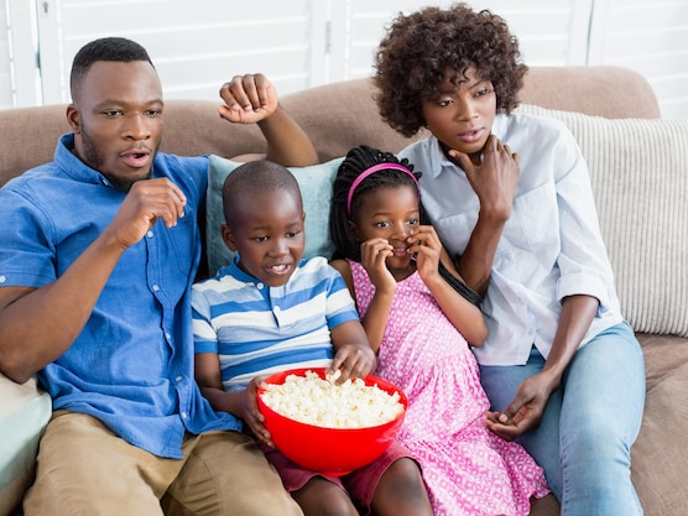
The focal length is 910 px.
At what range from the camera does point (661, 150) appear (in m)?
2.23

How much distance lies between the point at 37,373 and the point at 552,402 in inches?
39.3

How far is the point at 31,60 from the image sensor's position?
8.45ft

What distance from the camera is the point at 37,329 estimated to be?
1497 mm

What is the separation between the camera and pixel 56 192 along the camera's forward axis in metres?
1.68

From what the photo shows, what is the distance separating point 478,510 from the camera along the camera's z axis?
5.42 ft

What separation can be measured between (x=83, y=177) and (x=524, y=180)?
930mm

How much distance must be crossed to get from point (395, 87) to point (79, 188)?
75 cm

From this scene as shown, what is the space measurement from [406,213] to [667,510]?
30.2 inches

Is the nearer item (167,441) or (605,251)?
(167,441)

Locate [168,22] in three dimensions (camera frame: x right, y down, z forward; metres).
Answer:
(-0.52, -0.70, 2.70)

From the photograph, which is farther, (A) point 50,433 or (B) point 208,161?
(B) point 208,161

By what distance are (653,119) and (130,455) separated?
160 centimetres

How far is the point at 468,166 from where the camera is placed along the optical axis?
1919 millimetres

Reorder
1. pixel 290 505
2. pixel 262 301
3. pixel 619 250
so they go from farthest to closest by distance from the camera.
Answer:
pixel 619 250, pixel 262 301, pixel 290 505

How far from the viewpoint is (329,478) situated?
5.24 feet

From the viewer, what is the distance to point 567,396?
5.86ft

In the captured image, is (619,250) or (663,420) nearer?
(663,420)

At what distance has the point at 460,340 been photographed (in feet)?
6.26

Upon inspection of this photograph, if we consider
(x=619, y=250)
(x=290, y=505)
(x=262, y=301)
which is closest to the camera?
(x=290, y=505)

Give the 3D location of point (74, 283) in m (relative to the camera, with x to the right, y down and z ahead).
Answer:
(-0.45, 0.04, 1.50)

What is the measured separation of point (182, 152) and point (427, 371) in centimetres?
77

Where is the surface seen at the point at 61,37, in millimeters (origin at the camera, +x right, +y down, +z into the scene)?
(-807, -629, 2593)
